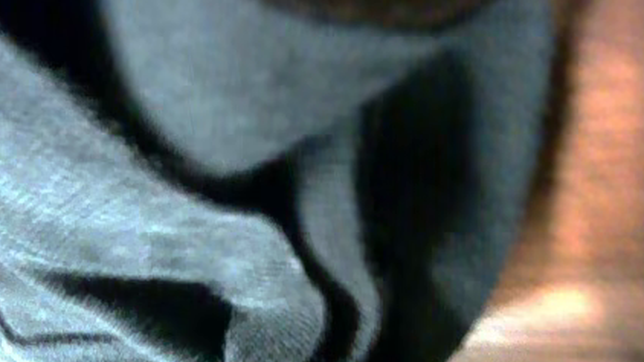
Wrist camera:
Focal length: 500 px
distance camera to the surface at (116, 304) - 10.8 centimeters
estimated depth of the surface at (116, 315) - 10.8 centimeters
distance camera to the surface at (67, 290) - 11.2 centimeters
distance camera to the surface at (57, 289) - 11.3 centimeters
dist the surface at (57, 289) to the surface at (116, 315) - 1.8 centimeters
